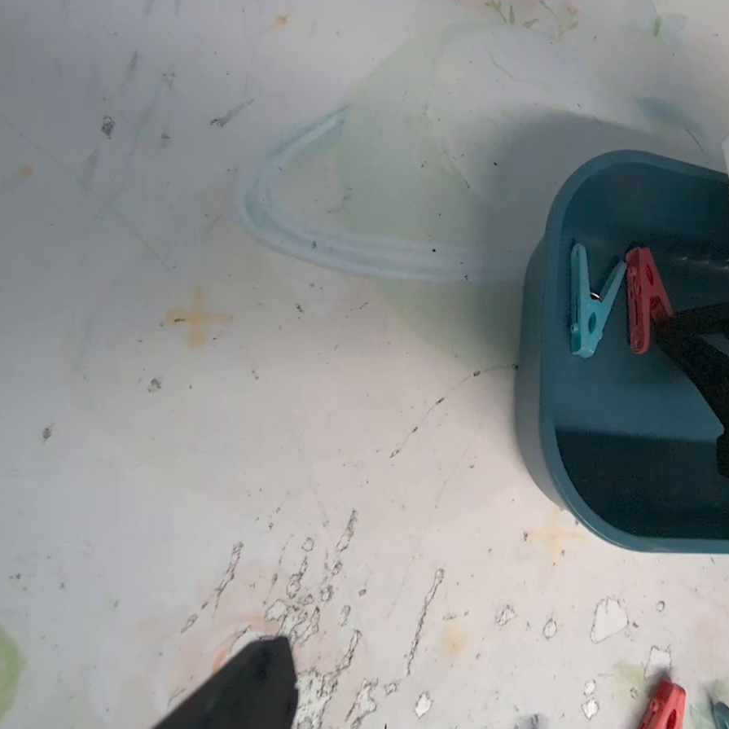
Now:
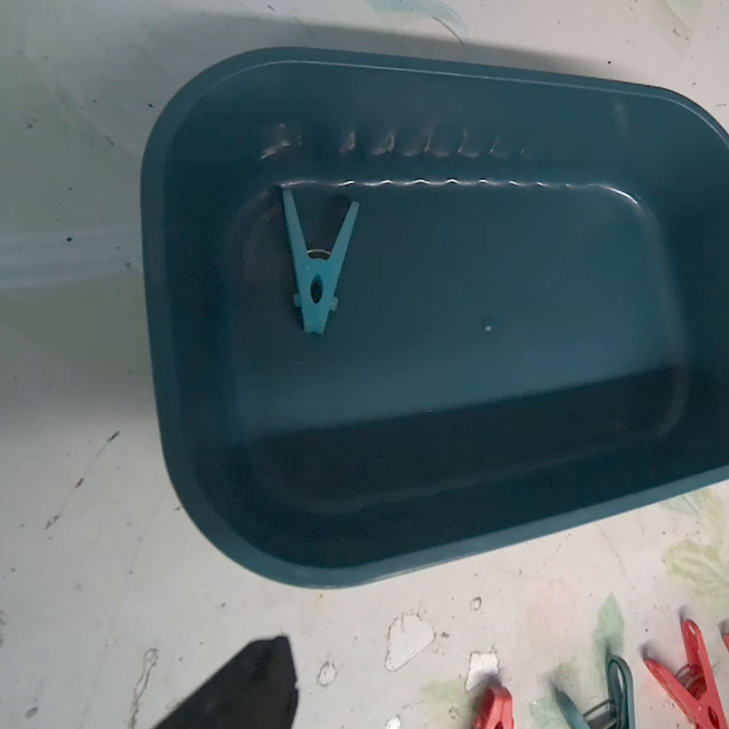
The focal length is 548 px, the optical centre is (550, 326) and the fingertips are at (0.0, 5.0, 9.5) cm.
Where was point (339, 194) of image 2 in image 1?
[616, 255]
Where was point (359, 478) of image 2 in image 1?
[594, 477]
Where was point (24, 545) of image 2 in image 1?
[376, 465]
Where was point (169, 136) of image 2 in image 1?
[567, 200]
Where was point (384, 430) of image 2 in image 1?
[617, 444]
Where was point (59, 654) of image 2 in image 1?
[384, 554]
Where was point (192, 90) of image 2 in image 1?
[582, 171]
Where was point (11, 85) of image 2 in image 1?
[416, 135]
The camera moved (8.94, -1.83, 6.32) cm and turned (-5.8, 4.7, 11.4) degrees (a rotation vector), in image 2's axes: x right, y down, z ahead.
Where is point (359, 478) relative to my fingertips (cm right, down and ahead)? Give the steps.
Match in image 1: (594, 477)
Lens distortion: small
Corrected for the turn = (594, 477) rotated by (5.8, -4.7, -11.4) degrees = (572, 412)
Parallax in x = 572 - 359 = 213 px
Pixels from centre = 572 - 550 = 22 px
Depth = (focal length · move right - pixels from centre · move ahead) / parallax = (548 · 8.94 - 22 · 6.32) / 213 = (4899.12 - 139.04) / 213 = 4760.08 / 213 = 22.3 cm
Right of the camera ≈ -7.7 cm
Down from the camera ≈ 5.7 cm
From the fingertips = (right, down, depth) - fingertips = (-7.7, 5.7, 22.3) - (0.0, 5.0, 9.5) = (-7.7, 0.7, 12.8) cm
Between the fingers? no
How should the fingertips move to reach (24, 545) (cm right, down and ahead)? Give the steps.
Match in image 1: (376, 465)
Lens distortion: small
Corrected for the turn = (376, 465) rotated by (5.8, -4.7, -11.4) degrees = (356, 446)
Parallax in x = 356 - 24 = 332 px
Pixels from centre = 356 - 550 = -194 px
Depth = (focal length · move right - pixels from centre · move ahead) / parallax = (548 · 8.94 - (-194) · 6.32) / 332 = (4899.12 - (-1226.08)) / 332 = 6125.2 / 332 = 18.4 cm
Right of the camera ≈ -17.7 cm
Down from the camera ≈ 6.9 cm
From the fingertips = (right, down, depth) - fingertips = (-17.7, 6.9, 18.4) - (0.0, 5.0, 9.5) = (-17.7, 1.9, 8.9) cm
Between the fingers? no
